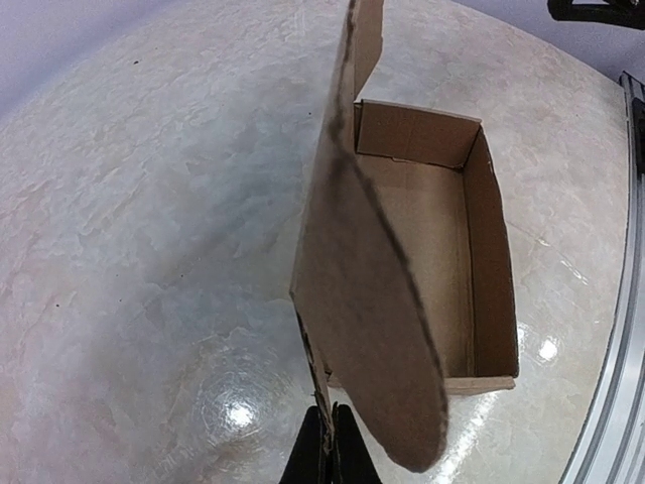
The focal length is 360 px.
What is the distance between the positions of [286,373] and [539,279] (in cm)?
18.7

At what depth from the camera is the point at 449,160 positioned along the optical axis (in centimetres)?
26.2

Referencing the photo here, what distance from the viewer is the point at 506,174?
0.908 feet

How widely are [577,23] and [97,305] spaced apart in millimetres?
759

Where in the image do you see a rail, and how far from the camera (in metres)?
(615, 382), 0.181 metres

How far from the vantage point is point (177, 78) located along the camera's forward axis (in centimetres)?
35.1

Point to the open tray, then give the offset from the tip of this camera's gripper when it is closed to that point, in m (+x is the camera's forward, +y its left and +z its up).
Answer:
(423, 242), offset (0.143, -0.067, 0.051)

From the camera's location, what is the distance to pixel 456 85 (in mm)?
344

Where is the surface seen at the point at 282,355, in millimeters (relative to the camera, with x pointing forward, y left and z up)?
(202, 24, -66)

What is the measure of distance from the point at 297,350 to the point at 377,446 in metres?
0.073

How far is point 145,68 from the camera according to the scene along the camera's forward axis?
0.370 meters

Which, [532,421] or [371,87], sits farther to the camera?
[371,87]

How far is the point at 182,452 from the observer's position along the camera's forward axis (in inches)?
6.68

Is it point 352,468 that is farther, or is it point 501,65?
point 501,65

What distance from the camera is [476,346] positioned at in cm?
19.8

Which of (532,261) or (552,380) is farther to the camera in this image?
(532,261)

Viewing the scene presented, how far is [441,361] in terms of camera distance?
19.7cm

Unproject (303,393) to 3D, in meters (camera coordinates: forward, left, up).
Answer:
(0.191, 0.011, -0.086)

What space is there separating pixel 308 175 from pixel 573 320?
22.9 cm
